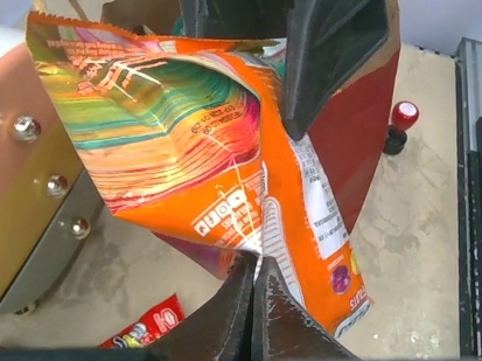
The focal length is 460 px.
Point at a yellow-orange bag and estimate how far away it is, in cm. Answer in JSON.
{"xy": [172, 119], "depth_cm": 13.9}
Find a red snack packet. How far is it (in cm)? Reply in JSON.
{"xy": [161, 318], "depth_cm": 44.6}
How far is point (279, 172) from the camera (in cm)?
15.9
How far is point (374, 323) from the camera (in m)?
0.514
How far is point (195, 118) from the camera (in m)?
0.142
